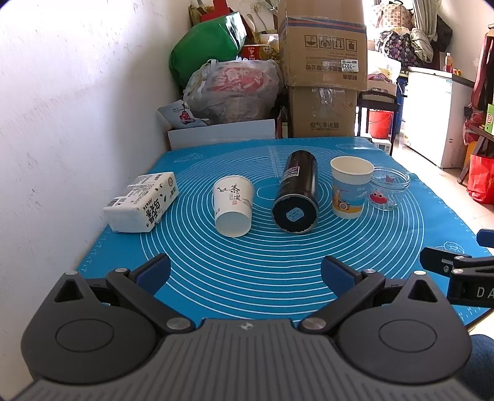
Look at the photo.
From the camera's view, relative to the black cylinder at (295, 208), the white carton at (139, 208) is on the left.
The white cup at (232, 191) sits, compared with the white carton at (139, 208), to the right in the photo.
